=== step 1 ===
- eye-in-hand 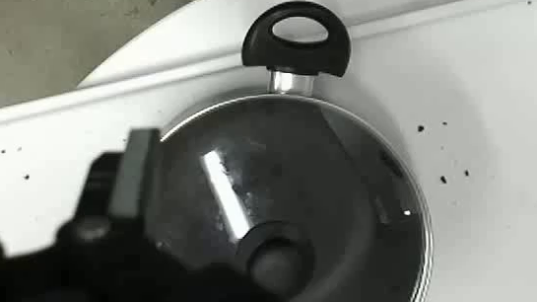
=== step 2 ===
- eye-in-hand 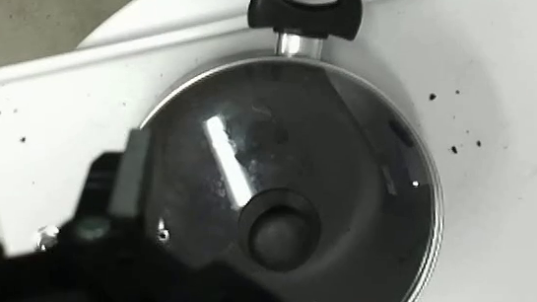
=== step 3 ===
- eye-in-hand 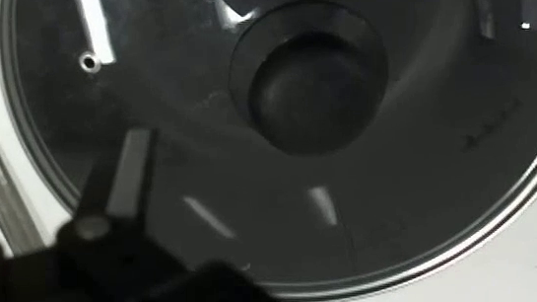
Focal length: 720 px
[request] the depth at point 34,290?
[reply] About 112 millimeters.
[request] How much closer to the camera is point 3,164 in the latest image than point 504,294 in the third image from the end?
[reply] 260 millimeters.
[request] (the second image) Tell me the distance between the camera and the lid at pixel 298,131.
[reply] About 583 millimeters.
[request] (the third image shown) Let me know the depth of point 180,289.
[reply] About 97 millimeters.
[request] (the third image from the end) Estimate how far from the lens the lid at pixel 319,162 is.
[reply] About 612 millimeters.
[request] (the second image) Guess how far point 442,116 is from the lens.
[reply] About 653 millimeters.
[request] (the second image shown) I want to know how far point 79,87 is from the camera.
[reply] About 649 millimeters.
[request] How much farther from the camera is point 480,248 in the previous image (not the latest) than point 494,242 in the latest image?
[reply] 198 millimeters.
